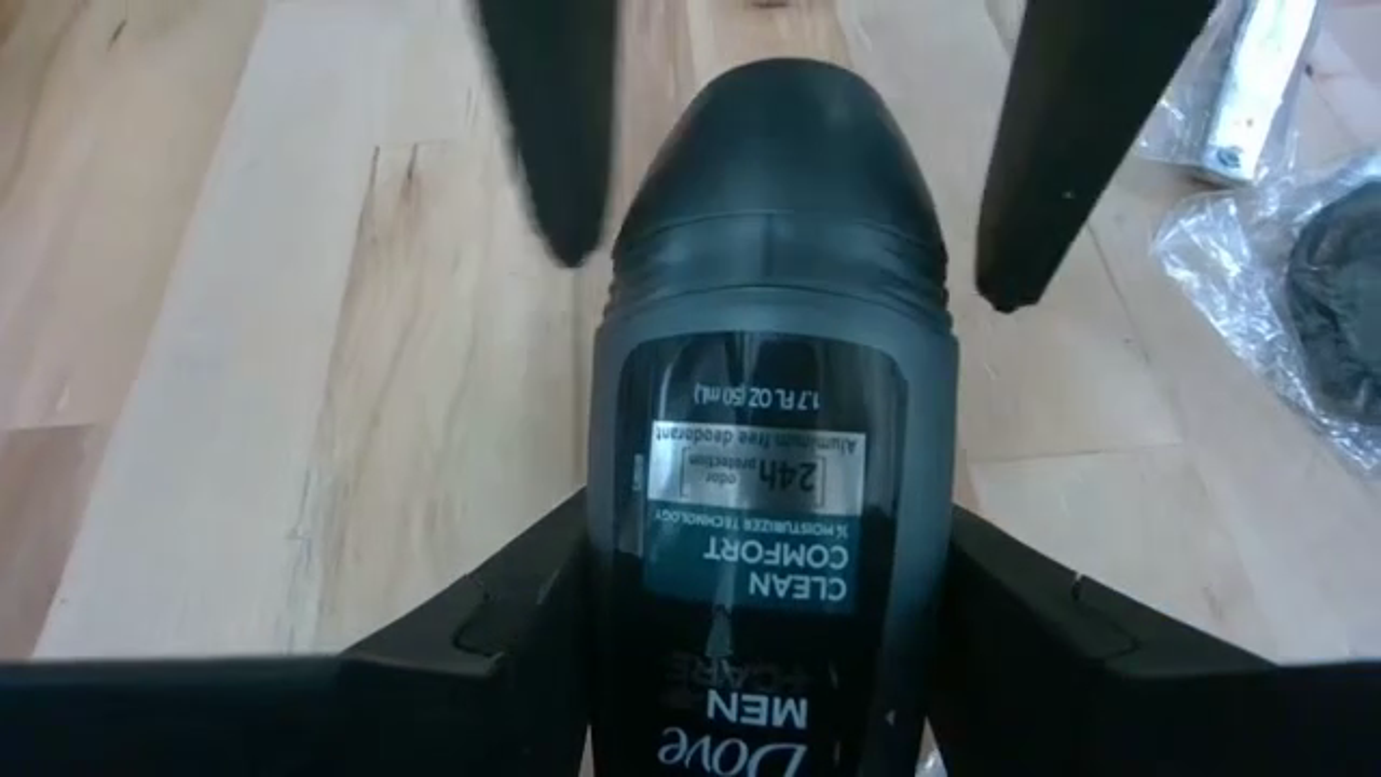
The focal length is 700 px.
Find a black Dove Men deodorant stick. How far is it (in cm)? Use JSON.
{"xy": [775, 411], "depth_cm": 7.5}
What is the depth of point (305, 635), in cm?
12.5
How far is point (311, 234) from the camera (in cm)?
17.1
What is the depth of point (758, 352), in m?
0.076
